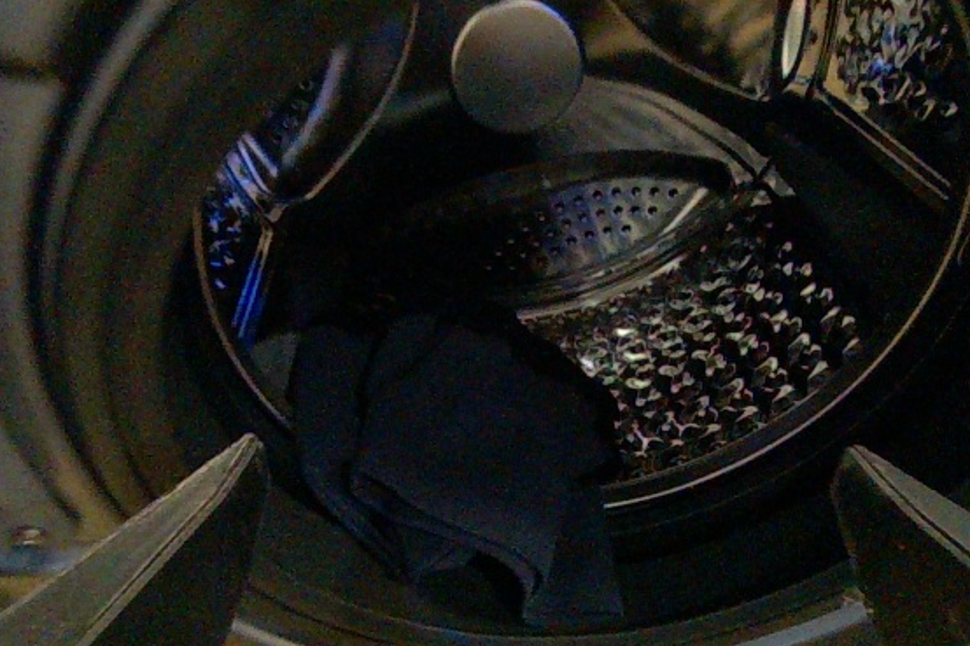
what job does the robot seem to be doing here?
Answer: loading or unloading a washing machine
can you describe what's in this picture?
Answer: a dim view of a dark piece of fabric hanging over the rim of a shiny, perforated metal washing machine drum, with two gripper fingers at the bottom corners.
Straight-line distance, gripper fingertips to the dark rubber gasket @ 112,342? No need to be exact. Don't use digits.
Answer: fifteen centimetres
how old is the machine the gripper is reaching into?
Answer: i can't tell its age from this photo.
